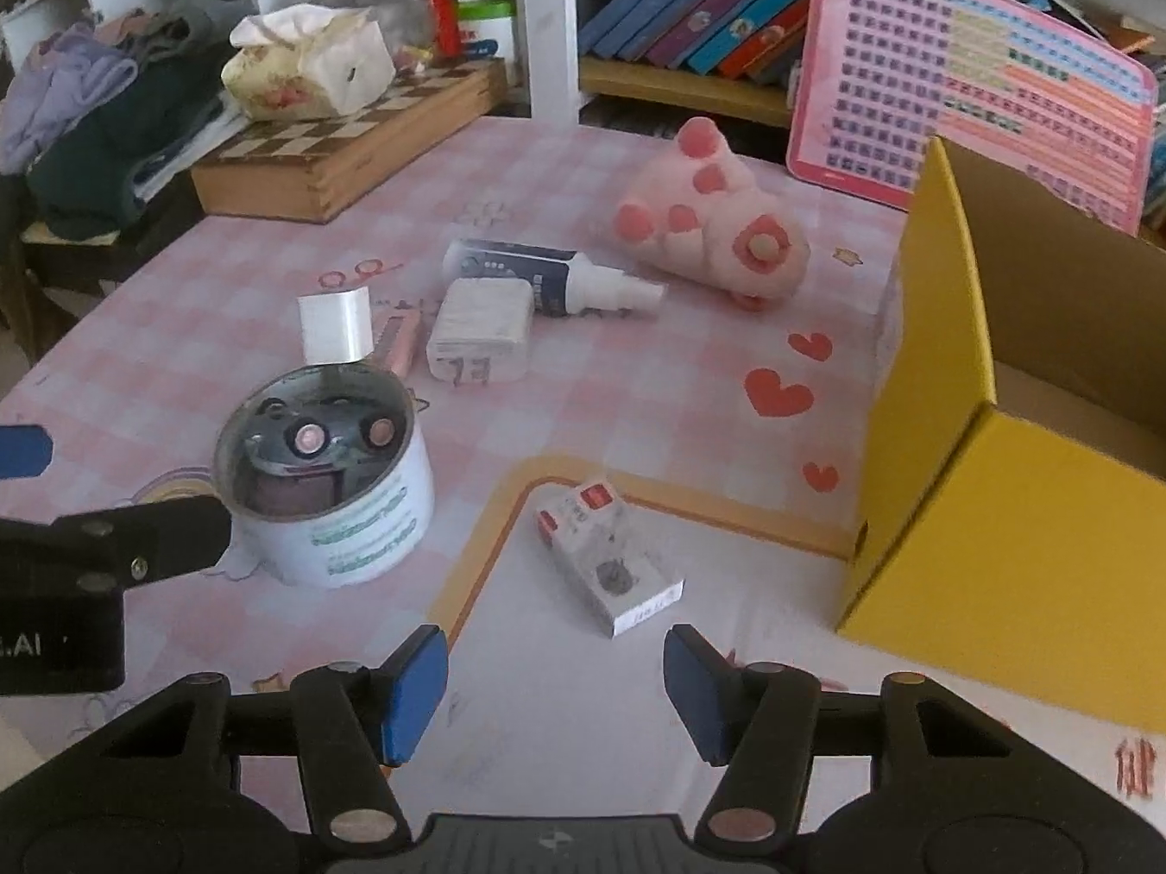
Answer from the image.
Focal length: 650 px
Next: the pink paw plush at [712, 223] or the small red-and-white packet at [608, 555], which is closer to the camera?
small red-and-white packet
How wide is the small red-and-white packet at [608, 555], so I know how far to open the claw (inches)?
1.2
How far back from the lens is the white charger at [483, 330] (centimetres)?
28.7
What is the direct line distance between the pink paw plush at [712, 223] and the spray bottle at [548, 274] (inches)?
3.4
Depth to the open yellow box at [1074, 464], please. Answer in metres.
0.118
